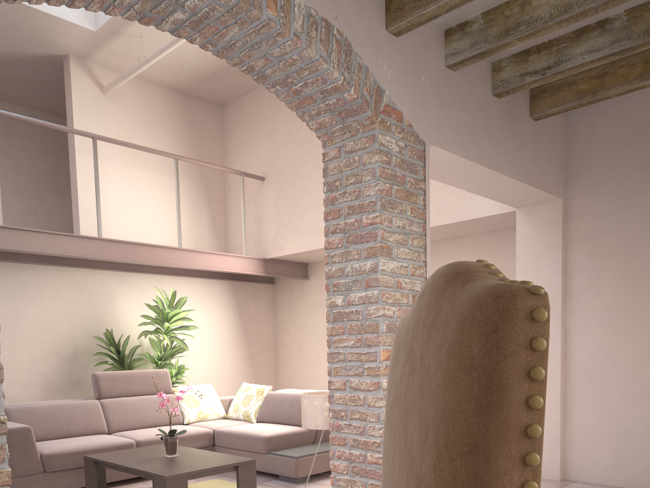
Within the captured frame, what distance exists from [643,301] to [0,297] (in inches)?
225

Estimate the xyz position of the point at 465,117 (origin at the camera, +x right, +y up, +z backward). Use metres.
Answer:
(0.85, 0.73, -3.80)

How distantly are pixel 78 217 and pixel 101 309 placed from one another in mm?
1012

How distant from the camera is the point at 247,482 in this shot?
3.80 m

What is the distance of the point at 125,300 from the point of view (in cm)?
672

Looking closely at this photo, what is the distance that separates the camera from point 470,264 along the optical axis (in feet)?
2.75

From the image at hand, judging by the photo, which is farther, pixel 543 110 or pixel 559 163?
pixel 559 163

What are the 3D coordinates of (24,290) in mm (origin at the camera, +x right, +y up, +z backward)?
(-3001, -463, -5994)

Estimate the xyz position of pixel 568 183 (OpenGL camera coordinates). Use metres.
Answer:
(1.92, 0.46, -4.82)

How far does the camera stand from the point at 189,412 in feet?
18.9

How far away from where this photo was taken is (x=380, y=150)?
318 centimetres

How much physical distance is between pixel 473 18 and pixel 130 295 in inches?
186

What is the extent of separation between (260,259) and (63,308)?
227 centimetres

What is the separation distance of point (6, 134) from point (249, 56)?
20.3ft

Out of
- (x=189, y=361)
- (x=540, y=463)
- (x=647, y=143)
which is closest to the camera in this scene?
(x=540, y=463)

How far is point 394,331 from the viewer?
3080 millimetres

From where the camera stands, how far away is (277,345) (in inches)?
320

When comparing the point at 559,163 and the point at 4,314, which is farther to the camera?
the point at 4,314

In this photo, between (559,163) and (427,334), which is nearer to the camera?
(427,334)

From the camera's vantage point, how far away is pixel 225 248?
7949 mm

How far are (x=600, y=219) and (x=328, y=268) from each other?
2466 mm

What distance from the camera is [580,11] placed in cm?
316

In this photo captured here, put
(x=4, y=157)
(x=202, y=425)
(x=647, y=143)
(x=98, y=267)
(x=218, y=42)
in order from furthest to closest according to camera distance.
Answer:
(x=4, y=157), (x=98, y=267), (x=202, y=425), (x=647, y=143), (x=218, y=42)
